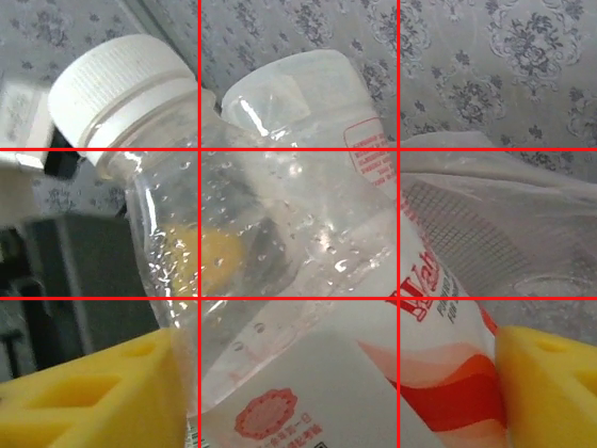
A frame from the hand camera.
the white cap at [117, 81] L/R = left
